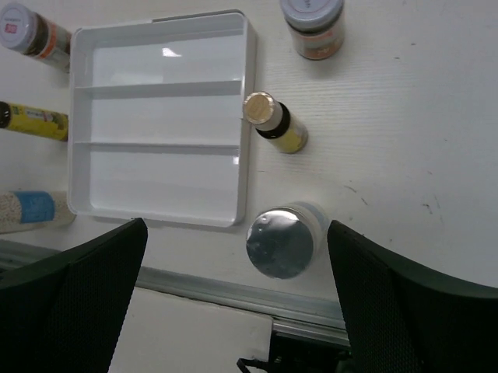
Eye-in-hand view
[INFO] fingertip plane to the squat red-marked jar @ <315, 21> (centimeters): 22.8
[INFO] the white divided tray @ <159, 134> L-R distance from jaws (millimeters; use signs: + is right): -126
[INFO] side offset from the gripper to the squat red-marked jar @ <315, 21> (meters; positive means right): +0.068
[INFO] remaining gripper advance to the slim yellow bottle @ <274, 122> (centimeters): 12.4
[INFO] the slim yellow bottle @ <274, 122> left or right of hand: right
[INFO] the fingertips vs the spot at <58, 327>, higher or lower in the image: higher
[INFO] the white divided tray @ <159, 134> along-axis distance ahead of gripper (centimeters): 26.3
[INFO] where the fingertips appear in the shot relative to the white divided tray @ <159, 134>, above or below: below
